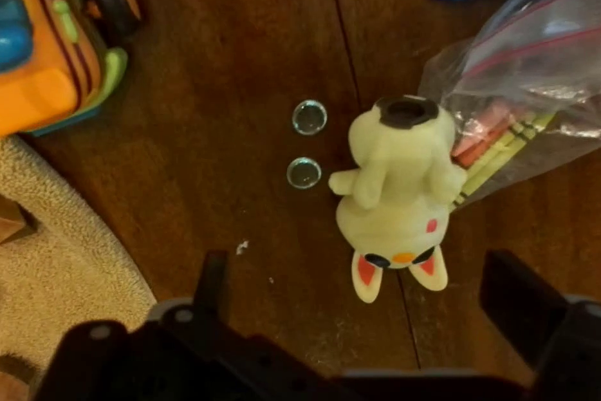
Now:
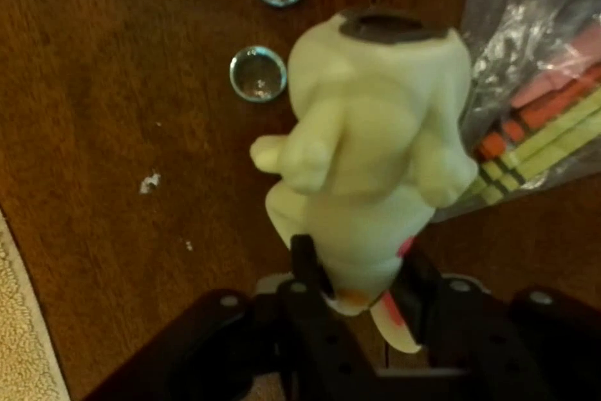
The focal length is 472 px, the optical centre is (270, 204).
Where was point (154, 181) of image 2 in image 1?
[245, 245]
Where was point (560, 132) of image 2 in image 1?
[481, 167]
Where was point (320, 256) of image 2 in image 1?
moved
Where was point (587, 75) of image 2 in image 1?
[489, 136]
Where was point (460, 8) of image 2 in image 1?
hidden
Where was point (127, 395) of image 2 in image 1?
on the gripper
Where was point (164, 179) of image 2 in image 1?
[251, 243]
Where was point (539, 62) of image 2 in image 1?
[463, 132]
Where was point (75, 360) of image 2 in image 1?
hidden
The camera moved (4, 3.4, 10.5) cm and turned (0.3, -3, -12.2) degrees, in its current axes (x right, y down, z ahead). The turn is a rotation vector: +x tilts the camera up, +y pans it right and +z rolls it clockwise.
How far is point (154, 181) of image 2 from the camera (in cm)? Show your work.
Same point in image 1: (245, 245)
Lens distortion: small
Without the rotation = (245, 245) rotated by (-0.3, 3, 12.2) degrees = (261, 244)
Shift in x = 261 − 154 = 107 px
Pixels from centre = 261 − 270 = -9 px
Depth = (focal length × move right − pixels from centre × move ahead) / shift = (472 × 4 − (-9) × 10.5) / 107 = (1888 − (-94.5)) / 107 = 1982.5 / 107 = 18.5 cm
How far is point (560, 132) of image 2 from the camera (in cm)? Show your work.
Same point in image 1: (481, 167)
Lens distortion: small
Without the rotation = (481, 167) rotated by (-0.3, 3, 12.2) degrees = (514, 218)
Shift in y = 218 − 132 = 86 px
Pixels from centre = 218 − 204 = 14 px
Depth = (focal length × move down − pixels from centre × move ahead) / shift = (472 × 3.4 − 14 × 10.5) / 86 = (1604.8 − 147) / 86 = 1457.8 / 86 = 17.0 cm
